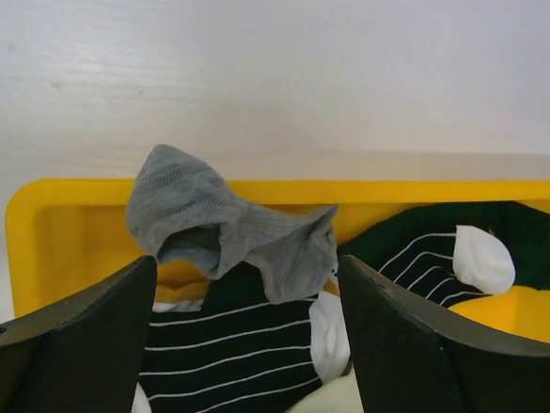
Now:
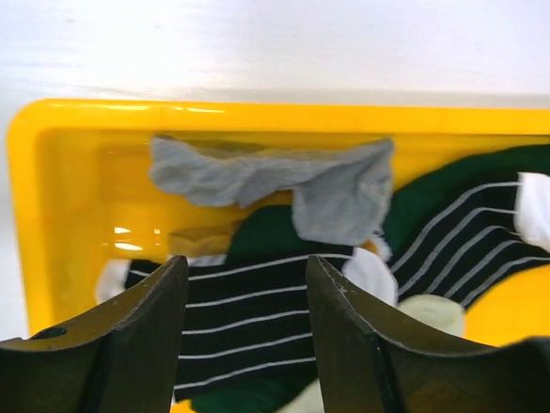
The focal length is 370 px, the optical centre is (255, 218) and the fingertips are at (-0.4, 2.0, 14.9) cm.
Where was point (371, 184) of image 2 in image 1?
[321, 238]
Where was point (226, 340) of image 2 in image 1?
[204, 378]
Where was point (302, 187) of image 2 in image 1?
[261, 250]
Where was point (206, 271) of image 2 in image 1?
[185, 317]
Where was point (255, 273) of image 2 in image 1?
[230, 317]
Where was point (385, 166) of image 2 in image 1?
[329, 223]
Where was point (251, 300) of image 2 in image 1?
[227, 342]
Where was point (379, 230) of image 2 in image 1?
[335, 275]
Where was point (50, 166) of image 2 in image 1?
[43, 237]
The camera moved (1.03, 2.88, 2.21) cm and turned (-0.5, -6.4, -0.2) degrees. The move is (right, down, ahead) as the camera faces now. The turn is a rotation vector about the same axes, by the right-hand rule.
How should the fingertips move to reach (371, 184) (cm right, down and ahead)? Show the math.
In image 1: (321, 238)
Lens distortion: small
With the camera's turn undone = (321, 238) rotated by (0.5, 6.4, 0.2) degrees = (365, 236)
Disparity in y = 236 - 184 = 52 px
Pixels from centre = 236 - 218 = 18 px
Depth = (focal length * move down - pixels from centre * move ahead) / disparity = (370 * 2.88 - 18 * 2.21) / 52 = (1065.6 - 39.78) / 52 = 1025.82 / 52 = 19.7 cm
Right of the camera = (x - centre x) * depth / focal length = (371 - 255) * 19.7 / 370 = 6.2 cm
Down from the camera = (y - centre y) * depth / focal length = (184 - 218) * 19.7 / 370 = -1.8 cm
Offset = (right, down, depth) - fingertips = (6.2, -1.8, 19.7) - (-0.4, 2.0, 14.9) = (6.6, -3.8, 4.8) cm
Between the fingers? no
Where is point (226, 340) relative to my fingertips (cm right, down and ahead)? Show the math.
In image 1: (204, 378)
Lens distortion: small
With the camera's turn undone = (204, 378) rotated by (0.5, 6.4, 0.2) degrees = (245, 373)
Disparity in y = 373 - 340 = 33 px
Pixels from centre = 373 - 218 = 155 px
Depth = (focal length * move down - pixels from centre * move ahead) / disparity = (370 * 2.88 - 155 * 2.21) / 33 = (1065.6 - 342.55) / 33 = 723.05 / 33 = 21.9 cm
Right of the camera = (x - centre x) * depth / focal length = (226 - 255) * 21.9 / 370 = -1.7 cm
Down from the camera = (y - centre y) * depth / focal length = (340 - 218) * 21.9 / 370 = 7.2 cm
Offset = (right, down, depth) - fingertips = (-1.7, 7.2, 21.9) - (-0.4, 2.0, 14.9) = (-1.3, 5.2, 7.0) cm
Between the fingers? no
